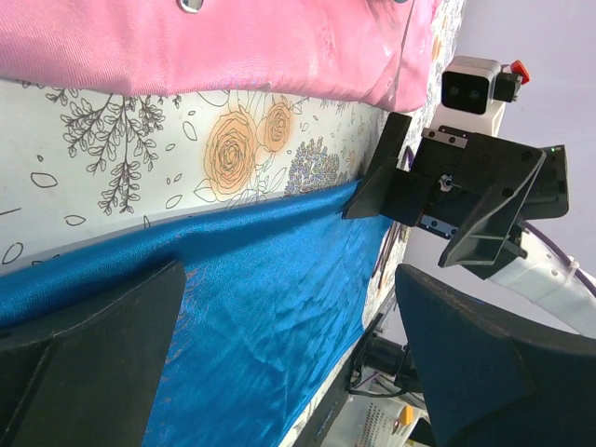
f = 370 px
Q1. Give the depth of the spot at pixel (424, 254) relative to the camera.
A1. about 89.6 centimeters

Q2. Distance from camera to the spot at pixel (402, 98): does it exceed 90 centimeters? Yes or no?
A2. no

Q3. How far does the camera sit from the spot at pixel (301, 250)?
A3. about 27.2 centimeters

